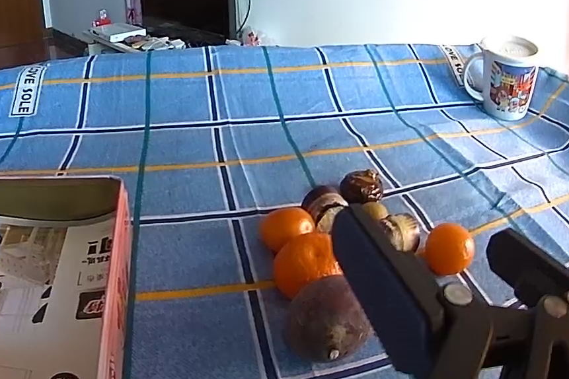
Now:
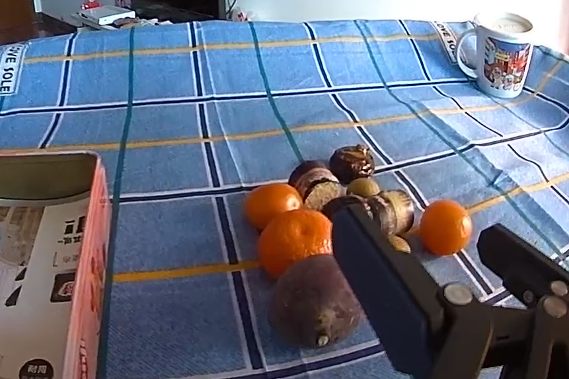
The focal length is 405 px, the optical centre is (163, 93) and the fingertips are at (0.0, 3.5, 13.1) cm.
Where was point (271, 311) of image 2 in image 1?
[286, 329]
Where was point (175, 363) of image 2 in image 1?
[196, 376]
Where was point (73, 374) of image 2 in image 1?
out of view
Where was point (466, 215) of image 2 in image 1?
[469, 237]
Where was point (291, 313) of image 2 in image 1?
[305, 330]
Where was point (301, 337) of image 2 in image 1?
[313, 352]
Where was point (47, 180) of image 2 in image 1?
[70, 202]
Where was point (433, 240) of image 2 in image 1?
[438, 260]
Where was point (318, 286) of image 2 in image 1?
[330, 306]
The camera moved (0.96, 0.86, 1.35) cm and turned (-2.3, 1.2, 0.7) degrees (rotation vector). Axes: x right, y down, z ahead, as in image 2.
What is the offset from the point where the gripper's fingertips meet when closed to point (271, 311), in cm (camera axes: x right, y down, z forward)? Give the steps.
Same point in image 1: (286, 329)
Lens distortion: too large to triangulate
Depth ≈ 17.5 cm
Right of the camera ≈ 5.4 cm
Down from the camera ≈ 10.8 cm
From the fingertips = (right, down, depth) − fingertips = (5.4, 10.8, 17.5) − (0.0, 3.5, 13.1) = (5.4, 7.3, 4.4) cm
Between the fingers? no
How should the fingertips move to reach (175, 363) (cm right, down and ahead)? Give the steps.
Same point in image 1: (196, 376)
Lens distortion: too large to triangulate
Depth ≈ 17.0 cm
Right of the camera ≈ 0.6 cm
Down from the camera ≈ 13.5 cm
From the fingertips = (right, down, depth) − fingertips = (0.6, 13.5, 17.0) − (0.0, 3.5, 13.1) = (0.6, 10.0, 3.9) cm
Between the fingers? no
